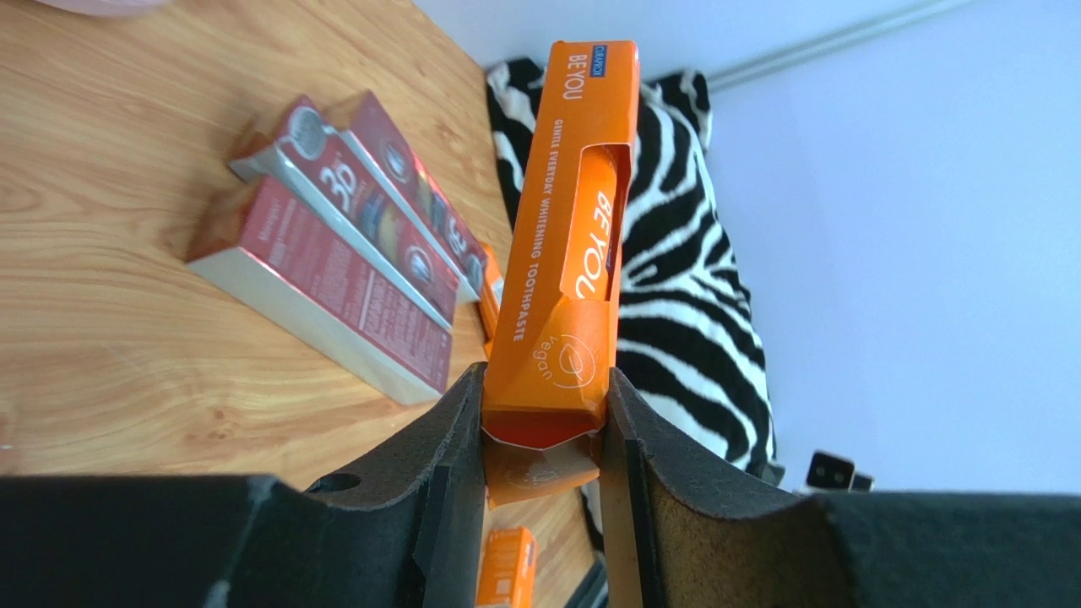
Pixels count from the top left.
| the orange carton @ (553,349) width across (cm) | 3.2 |
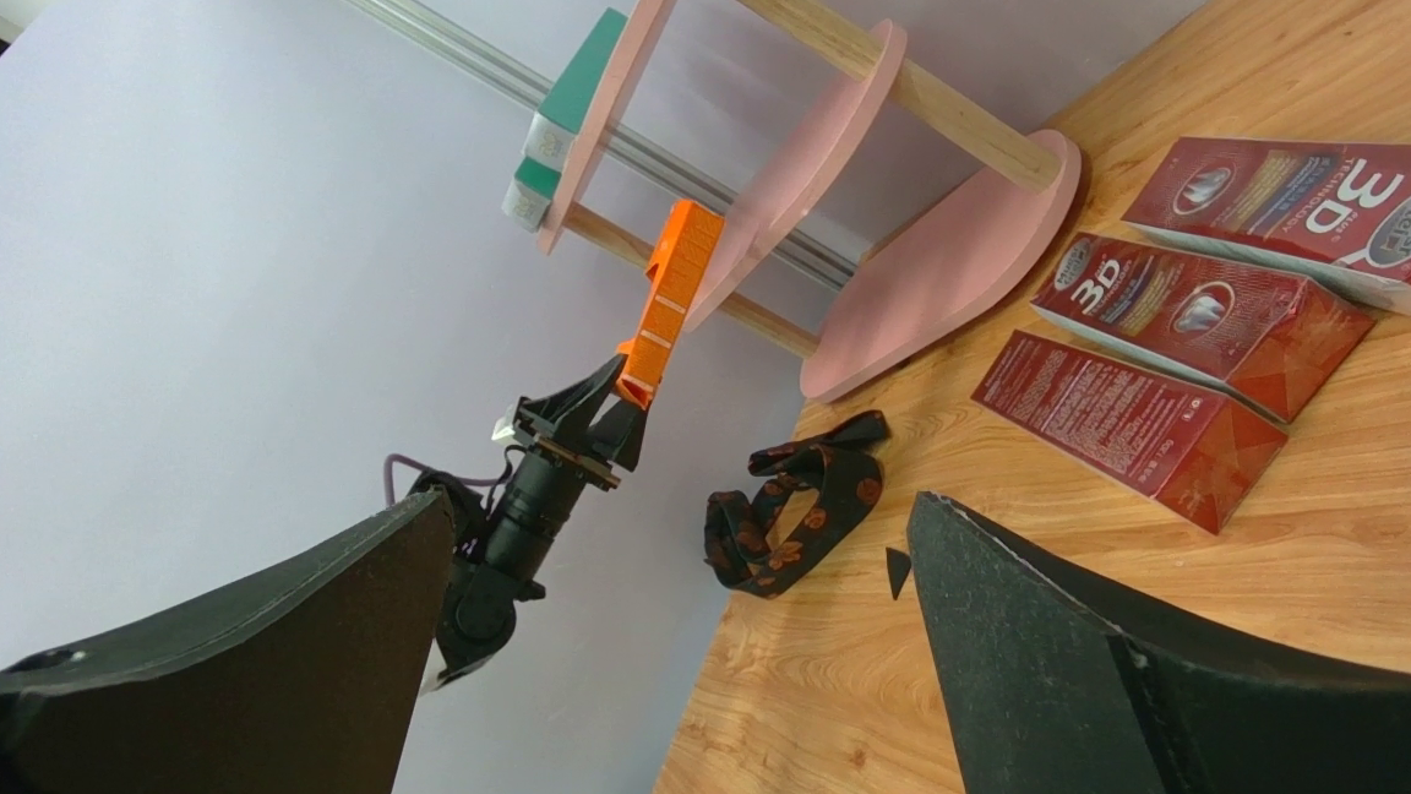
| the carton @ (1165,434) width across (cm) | 5.5 |
